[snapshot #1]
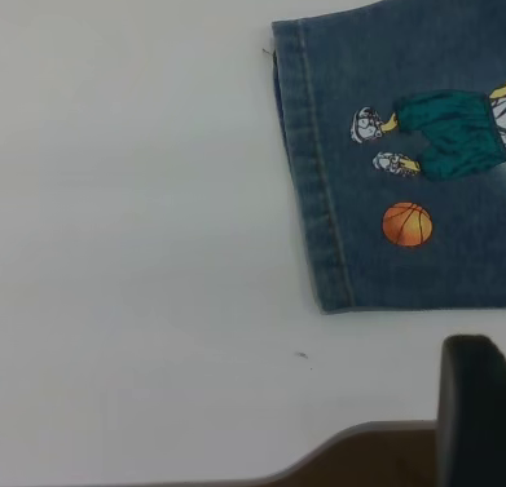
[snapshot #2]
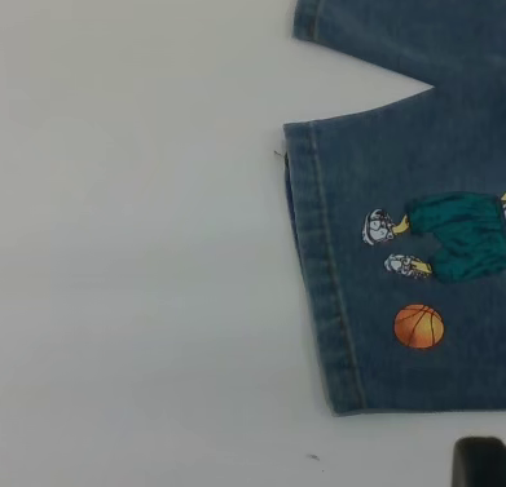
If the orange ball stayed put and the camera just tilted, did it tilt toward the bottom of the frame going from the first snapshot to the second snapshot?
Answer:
No.
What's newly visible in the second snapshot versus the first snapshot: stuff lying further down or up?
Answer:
Up.
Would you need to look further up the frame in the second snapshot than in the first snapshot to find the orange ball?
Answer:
No.
